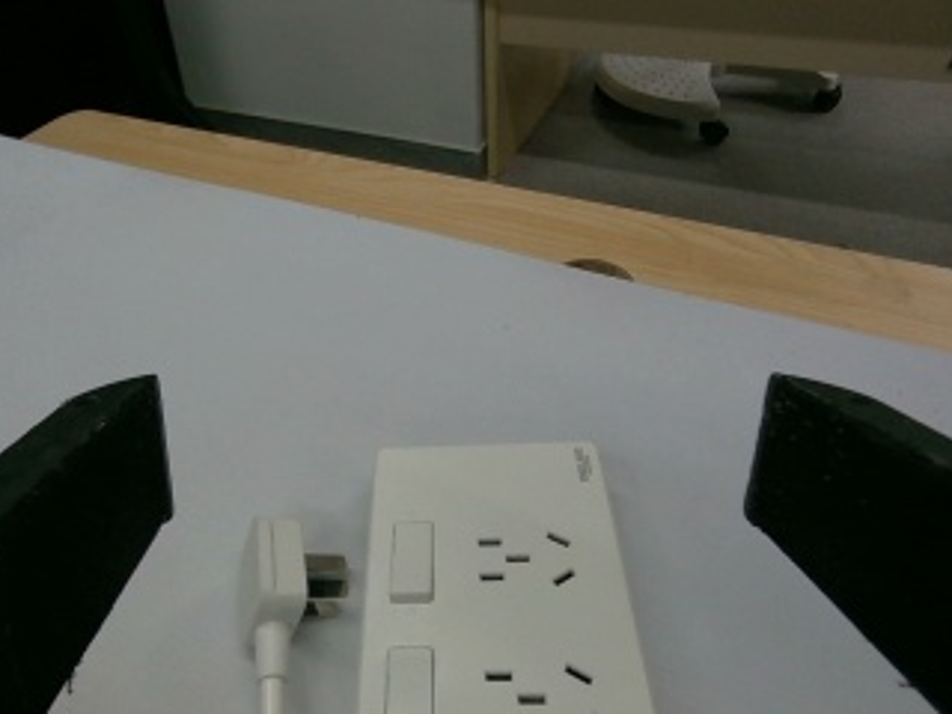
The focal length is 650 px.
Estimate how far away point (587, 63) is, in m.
1.980
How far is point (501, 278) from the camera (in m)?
0.360
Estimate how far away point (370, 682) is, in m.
0.194
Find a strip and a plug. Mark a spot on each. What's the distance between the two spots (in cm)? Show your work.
Strip: pixel (498, 593), depth ≈ 20.9 cm
Plug: pixel (281, 578), depth ≈ 21.0 cm
Difference in the image plane ≈ 7.1 cm
Depth difference = 21.0 - 20.9 = 0.1 cm
Straight-line distance = √(difference in the image plane² + depth difference²) = √(7.1² + 0.1²) = 7.1 cm
